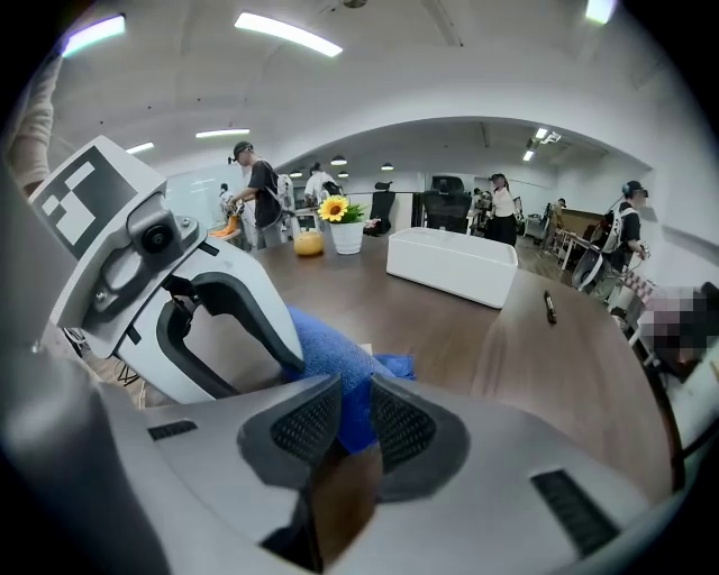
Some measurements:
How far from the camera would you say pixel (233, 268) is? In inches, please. 3.8 in.
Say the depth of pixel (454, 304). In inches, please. 11.0 in.
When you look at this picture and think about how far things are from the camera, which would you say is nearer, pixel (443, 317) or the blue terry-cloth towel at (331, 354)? The blue terry-cloth towel at (331, 354).
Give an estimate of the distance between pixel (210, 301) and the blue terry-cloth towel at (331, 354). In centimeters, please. 10.0 cm.
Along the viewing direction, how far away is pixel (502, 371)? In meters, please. 0.156 m.
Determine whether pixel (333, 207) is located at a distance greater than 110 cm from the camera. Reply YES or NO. NO.
